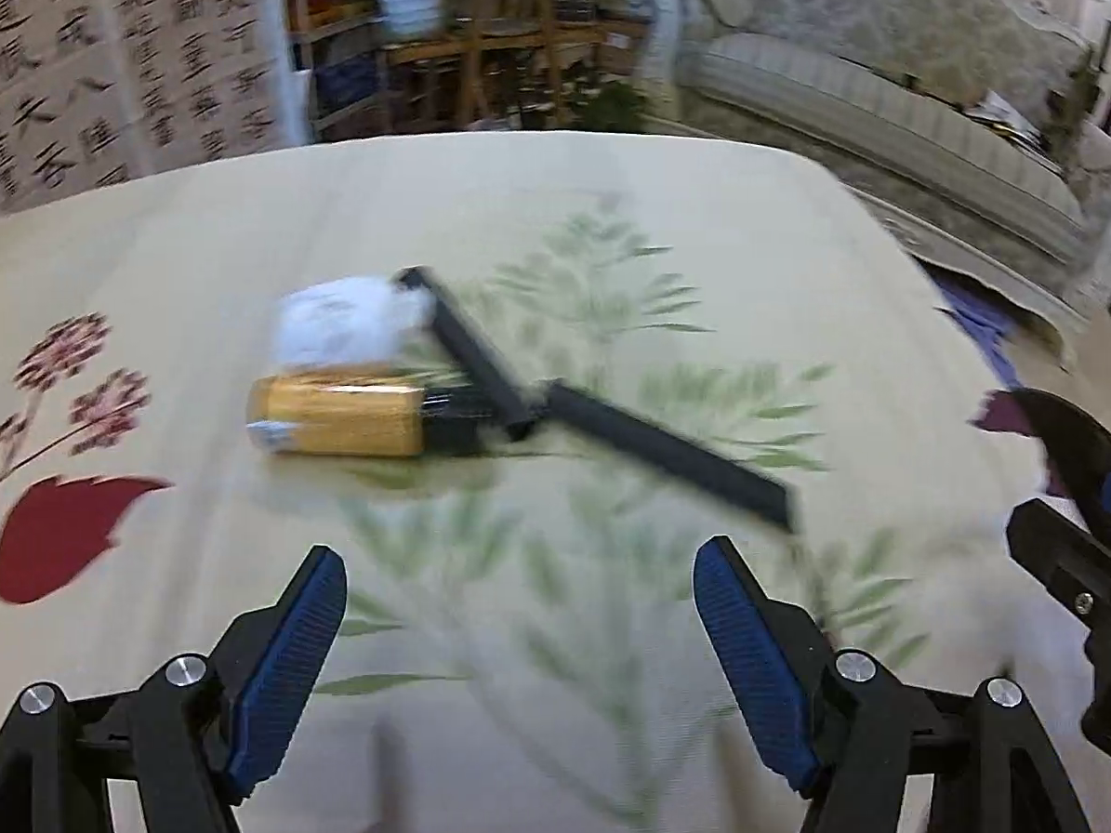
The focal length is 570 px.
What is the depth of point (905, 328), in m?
0.222
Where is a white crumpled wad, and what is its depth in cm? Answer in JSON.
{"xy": [349, 323], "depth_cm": 16.8}
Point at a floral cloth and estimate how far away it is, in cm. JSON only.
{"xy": [158, 230], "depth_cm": 27.6}
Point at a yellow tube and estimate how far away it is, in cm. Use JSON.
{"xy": [337, 417], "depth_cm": 15.8}
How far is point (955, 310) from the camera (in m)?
1.228
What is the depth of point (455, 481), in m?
0.169
